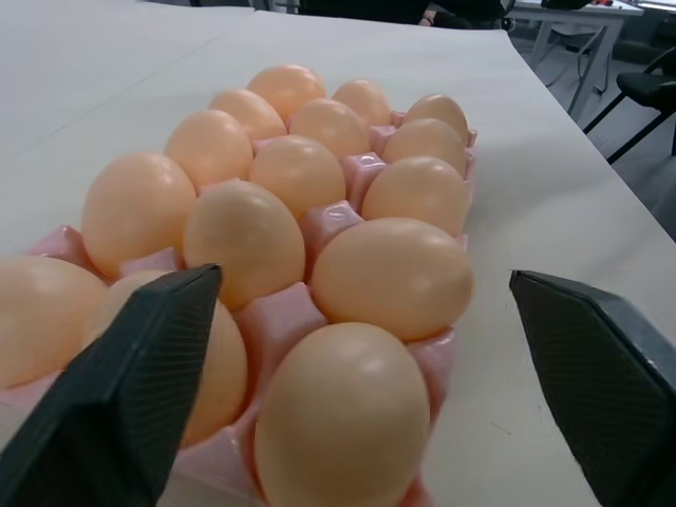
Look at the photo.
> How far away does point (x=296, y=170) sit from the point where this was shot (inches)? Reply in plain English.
Seen from the camera, point (x=296, y=170) lies at a depth of 5.8 inches.
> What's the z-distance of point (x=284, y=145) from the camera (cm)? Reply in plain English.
In camera coordinates, point (x=284, y=145) has a depth of 15.2 centimeters.
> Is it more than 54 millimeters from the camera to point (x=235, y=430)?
Yes.
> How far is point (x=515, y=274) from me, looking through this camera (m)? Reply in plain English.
Point (x=515, y=274) sits 0.100 meters from the camera.
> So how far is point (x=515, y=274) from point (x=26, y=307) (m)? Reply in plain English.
The estimated distance from point (x=26, y=307) to point (x=515, y=274) is 0.128 meters.
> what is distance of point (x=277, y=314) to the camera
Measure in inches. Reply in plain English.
In this image, the depth of point (x=277, y=314) is roughly 4.5 inches.
